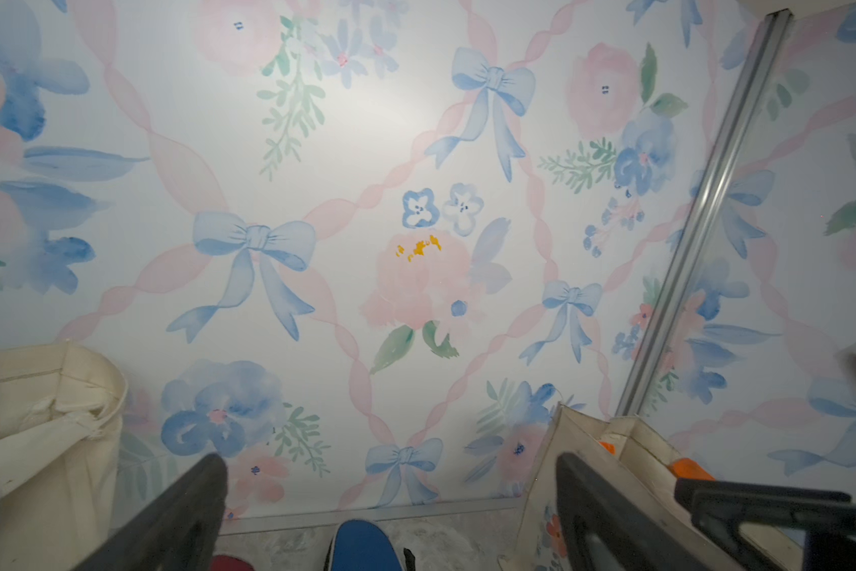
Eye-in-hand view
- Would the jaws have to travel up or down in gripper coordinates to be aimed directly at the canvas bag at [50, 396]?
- Down.
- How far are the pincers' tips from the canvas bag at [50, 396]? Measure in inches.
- ~15.9 inches.
